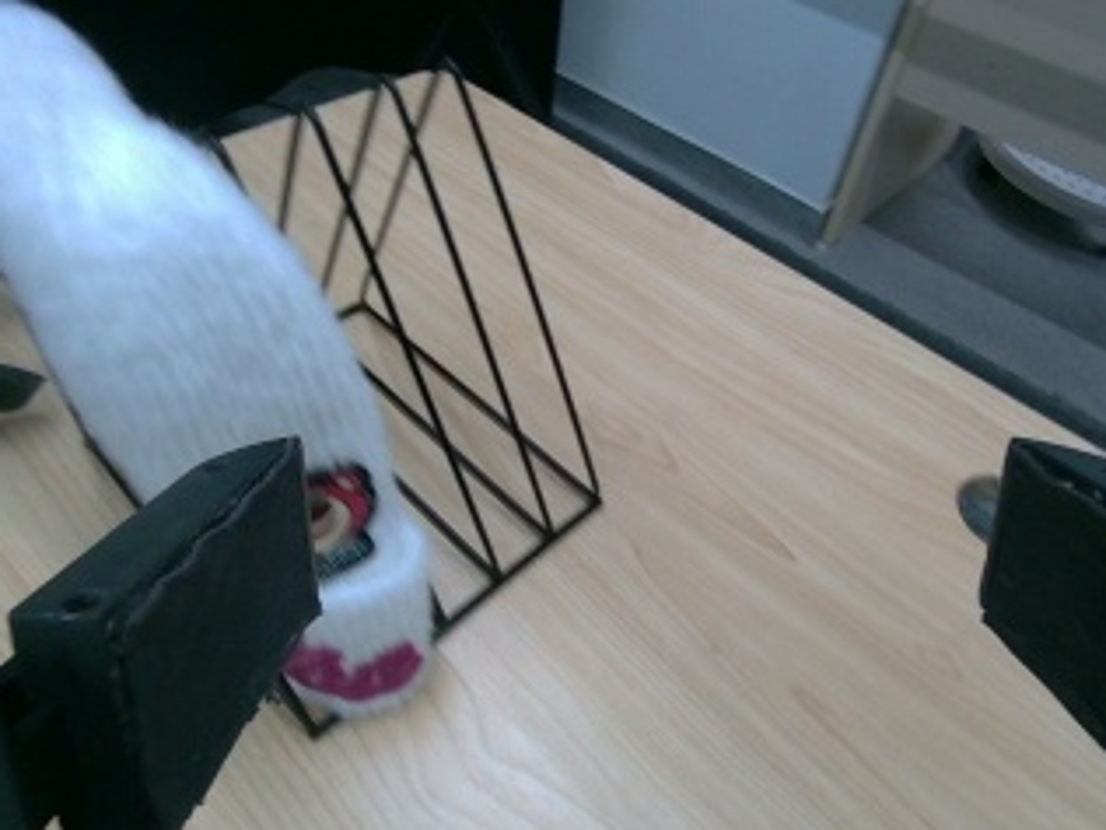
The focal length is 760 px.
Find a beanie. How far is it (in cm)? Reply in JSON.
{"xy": [148, 330], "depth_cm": 18.0}
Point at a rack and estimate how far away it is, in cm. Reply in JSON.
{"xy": [446, 330], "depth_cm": 43.4}
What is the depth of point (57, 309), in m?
0.172
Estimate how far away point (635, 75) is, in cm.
162.0
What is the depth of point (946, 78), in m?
1.240
